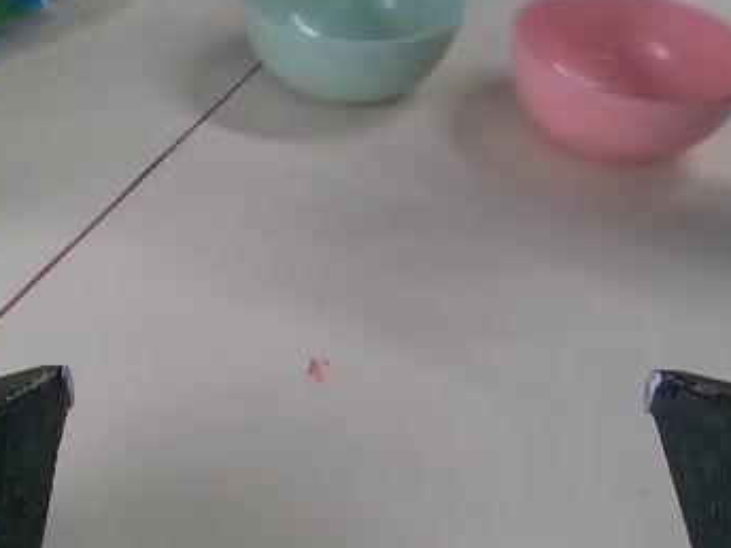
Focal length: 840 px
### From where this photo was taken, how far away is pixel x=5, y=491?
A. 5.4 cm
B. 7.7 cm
B

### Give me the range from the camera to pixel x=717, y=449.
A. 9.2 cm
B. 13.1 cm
A

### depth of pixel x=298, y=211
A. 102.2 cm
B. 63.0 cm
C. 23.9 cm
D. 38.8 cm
D

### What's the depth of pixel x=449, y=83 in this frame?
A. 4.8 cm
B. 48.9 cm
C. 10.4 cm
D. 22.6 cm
B

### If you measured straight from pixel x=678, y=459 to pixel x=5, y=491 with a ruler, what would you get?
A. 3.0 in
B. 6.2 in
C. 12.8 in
A

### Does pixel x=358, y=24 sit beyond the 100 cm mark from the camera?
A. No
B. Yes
A

